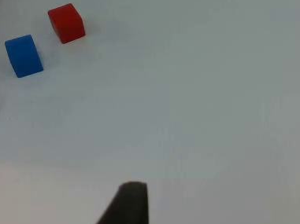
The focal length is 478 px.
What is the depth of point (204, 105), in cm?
48.2
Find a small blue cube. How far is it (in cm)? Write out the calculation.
Location: (24, 55)
Endpoints: (17, 38), (30, 74)
Size in the image = √((30 − 17)² + (74 − 38)²) = 38 px
Actual size ≈ 4.0 cm
Depth = focal length × actual size ÷ size in the image = 478 × 4.0 ÷ 38 = 50.3 cm
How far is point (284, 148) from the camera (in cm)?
44.9
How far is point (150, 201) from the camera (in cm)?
41.7
